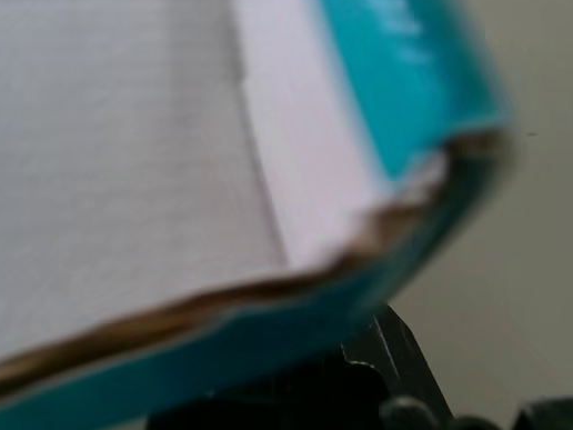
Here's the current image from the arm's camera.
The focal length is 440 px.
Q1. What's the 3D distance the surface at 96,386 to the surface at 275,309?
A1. 5.0 centimeters

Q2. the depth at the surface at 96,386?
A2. 9.5 centimeters

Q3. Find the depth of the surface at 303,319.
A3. 12.5 centimeters

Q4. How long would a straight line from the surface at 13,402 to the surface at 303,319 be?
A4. 8.2 centimeters

